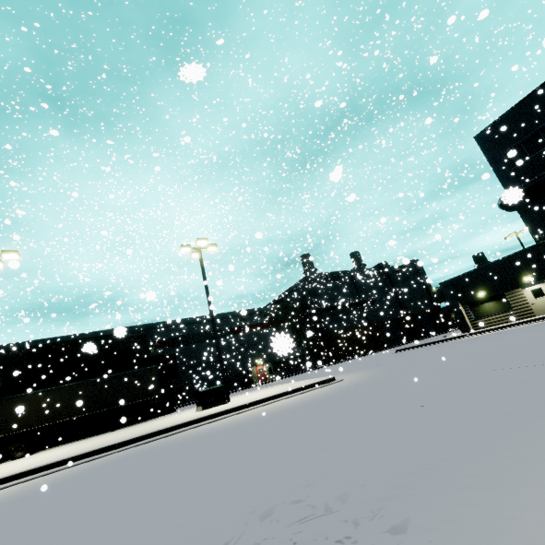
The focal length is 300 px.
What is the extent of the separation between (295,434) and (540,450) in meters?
3.85

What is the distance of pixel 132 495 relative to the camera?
4343 mm

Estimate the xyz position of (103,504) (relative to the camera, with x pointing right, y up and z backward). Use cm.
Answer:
(-251, -346, -425)

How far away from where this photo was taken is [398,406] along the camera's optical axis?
5781 millimetres

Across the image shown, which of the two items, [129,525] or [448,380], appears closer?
[129,525]

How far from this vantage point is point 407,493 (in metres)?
2.43

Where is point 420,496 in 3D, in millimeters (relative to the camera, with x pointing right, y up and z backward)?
(1167, -1776, -2331)

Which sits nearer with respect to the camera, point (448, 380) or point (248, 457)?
point (248, 457)

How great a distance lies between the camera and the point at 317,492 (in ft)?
9.37

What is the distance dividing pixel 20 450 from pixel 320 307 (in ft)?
137

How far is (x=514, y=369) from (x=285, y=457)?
218 inches

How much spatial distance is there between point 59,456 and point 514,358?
15.4m

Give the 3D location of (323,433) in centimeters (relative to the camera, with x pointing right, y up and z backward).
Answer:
(88, -284, -514)

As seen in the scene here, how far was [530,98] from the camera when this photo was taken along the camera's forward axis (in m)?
22.1

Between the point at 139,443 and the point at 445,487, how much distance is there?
10.6 metres

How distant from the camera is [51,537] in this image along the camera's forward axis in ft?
11.4

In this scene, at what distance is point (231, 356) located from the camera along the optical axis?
41.6m

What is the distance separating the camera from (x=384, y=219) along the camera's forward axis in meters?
4.41

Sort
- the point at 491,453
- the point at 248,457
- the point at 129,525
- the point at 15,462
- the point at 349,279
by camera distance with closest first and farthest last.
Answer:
the point at 491,453 < the point at 129,525 < the point at 248,457 < the point at 15,462 < the point at 349,279

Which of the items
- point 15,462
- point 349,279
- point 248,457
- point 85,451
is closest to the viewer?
point 248,457

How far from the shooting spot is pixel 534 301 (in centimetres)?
2267

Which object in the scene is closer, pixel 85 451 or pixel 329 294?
pixel 85 451

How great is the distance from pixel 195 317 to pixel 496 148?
3495cm
